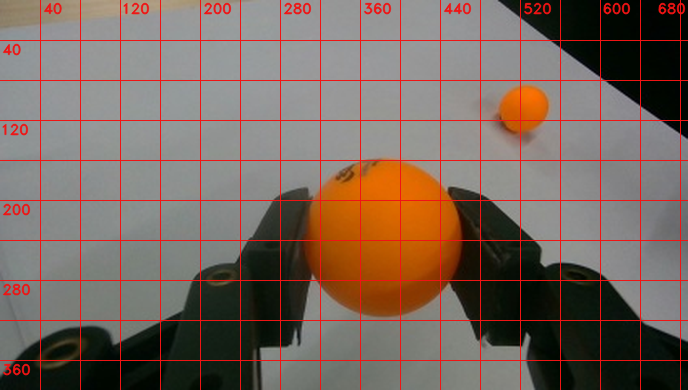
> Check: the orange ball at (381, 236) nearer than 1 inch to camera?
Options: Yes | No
No
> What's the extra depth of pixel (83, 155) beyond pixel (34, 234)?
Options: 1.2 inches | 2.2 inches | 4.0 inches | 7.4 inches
1.2 inches
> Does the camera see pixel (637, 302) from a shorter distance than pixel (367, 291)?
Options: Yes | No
No
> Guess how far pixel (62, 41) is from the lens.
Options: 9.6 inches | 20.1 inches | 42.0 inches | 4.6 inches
9.6 inches
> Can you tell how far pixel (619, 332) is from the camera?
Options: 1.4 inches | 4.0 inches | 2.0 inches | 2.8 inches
2.0 inches
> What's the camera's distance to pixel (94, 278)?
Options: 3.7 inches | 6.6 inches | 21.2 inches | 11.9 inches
6.6 inches
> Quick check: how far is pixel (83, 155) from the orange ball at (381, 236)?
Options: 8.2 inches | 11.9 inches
8.2 inches
